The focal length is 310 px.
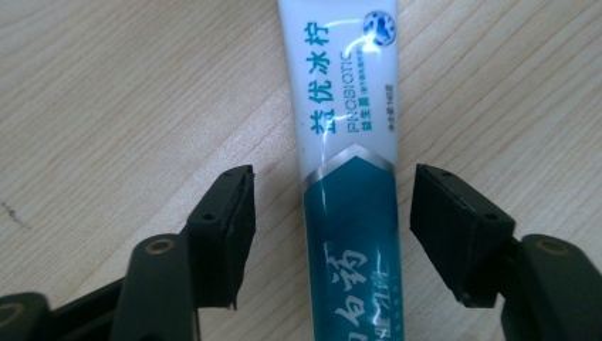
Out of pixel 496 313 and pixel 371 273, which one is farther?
pixel 496 313

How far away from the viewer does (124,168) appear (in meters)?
0.126

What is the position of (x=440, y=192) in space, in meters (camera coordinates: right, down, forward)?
(0.037, 0.006, 0.082)

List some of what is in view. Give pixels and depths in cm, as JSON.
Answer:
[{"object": "toothpaste tube", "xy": [348, 176], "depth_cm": 10.4}]

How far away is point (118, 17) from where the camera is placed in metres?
0.122

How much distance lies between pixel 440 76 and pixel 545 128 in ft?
0.148

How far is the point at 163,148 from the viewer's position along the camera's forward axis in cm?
12.4

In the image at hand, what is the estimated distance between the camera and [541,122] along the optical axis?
117 mm

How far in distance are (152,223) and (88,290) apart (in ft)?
0.135

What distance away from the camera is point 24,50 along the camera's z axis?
0.124 meters

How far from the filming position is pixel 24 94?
0.126 meters

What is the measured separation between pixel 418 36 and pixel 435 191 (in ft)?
0.218

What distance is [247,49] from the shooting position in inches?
4.74

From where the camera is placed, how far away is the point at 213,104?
0.401 ft

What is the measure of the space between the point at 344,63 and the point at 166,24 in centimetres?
7.3

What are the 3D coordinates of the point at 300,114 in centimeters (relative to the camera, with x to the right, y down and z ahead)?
(0.0, -2.0, 10.9)

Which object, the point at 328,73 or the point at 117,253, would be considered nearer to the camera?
the point at 328,73

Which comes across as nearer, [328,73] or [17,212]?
[328,73]
